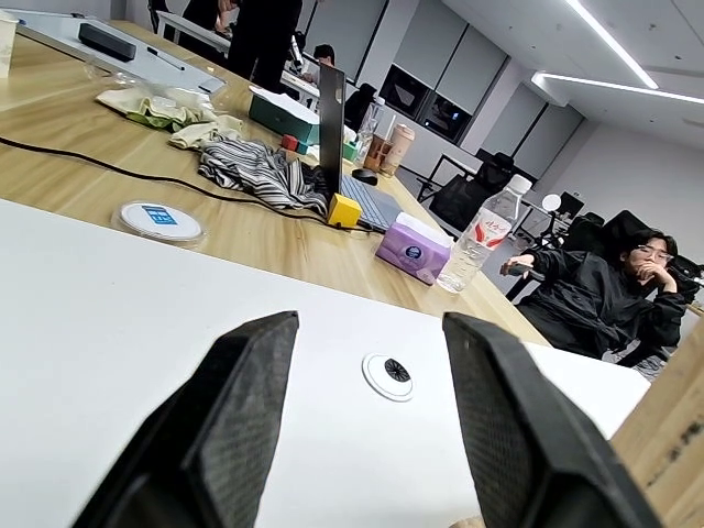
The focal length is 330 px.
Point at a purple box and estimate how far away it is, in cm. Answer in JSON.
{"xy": [411, 246], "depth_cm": 59.2}
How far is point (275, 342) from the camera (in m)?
0.082
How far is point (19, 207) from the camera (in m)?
0.277
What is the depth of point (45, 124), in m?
0.419
